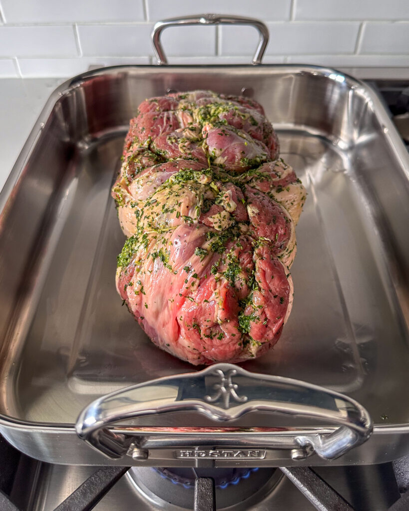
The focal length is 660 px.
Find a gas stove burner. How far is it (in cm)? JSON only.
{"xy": [215, 473], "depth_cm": 52.1}
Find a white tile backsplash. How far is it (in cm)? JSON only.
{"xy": [292, 39], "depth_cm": 83.2}
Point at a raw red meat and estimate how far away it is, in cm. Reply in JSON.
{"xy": [206, 227], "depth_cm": 51.0}
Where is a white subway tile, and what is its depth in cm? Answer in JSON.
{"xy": [143, 42], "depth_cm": 83.9}
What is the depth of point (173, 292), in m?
0.500
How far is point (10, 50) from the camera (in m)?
0.862
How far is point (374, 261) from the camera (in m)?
0.661
